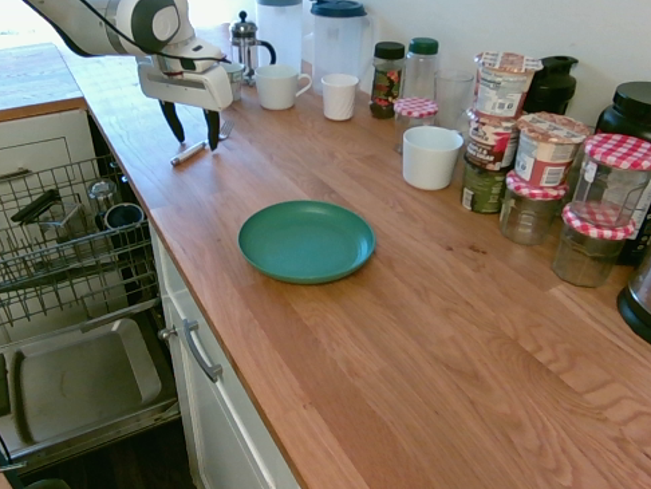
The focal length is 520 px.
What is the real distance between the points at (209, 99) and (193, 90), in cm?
3.7
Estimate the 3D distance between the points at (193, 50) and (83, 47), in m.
0.177
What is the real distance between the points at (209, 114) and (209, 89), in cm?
6.8
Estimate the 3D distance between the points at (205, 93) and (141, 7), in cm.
19.2
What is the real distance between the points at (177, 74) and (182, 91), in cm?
3.9
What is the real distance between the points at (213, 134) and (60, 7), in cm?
33.4
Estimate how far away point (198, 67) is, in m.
0.872
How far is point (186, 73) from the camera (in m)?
0.901
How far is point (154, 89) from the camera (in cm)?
99.2
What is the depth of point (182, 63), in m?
0.884
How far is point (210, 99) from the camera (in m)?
0.923
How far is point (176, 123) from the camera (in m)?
1.032
